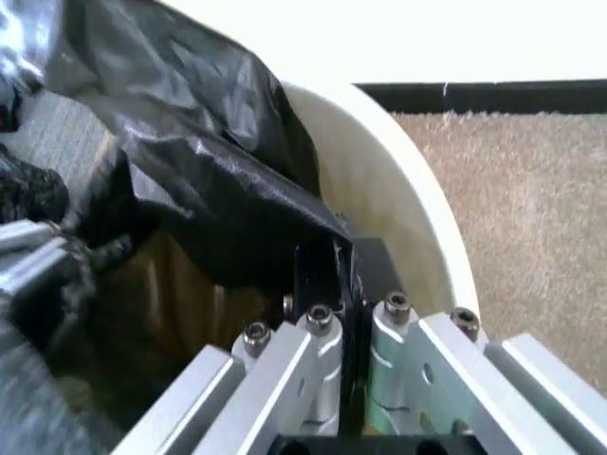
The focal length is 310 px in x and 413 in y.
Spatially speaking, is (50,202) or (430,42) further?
(50,202)

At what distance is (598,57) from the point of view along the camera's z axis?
0.44m

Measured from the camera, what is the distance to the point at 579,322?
1.350 ft

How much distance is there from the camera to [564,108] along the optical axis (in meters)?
0.51

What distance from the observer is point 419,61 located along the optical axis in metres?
0.51

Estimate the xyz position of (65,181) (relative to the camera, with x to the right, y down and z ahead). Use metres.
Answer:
(-0.559, -0.084, 0.723)

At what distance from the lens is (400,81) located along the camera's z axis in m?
0.55

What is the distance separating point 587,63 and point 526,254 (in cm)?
23.0

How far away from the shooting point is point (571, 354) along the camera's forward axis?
403mm

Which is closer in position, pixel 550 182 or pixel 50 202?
pixel 550 182

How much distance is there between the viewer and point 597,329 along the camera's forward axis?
1.328 ft

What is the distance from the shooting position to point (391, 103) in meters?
0.58

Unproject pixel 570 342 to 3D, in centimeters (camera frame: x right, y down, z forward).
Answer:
(36.6, 11.6, 40.7)

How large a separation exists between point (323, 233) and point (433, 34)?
466 mm

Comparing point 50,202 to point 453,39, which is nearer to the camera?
point 453,39

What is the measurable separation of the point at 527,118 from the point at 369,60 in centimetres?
28.8

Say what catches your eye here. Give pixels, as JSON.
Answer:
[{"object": "garbage bag", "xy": [200, 160]}, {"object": "trash bin", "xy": [398, 228]}]

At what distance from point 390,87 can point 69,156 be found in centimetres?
76.3
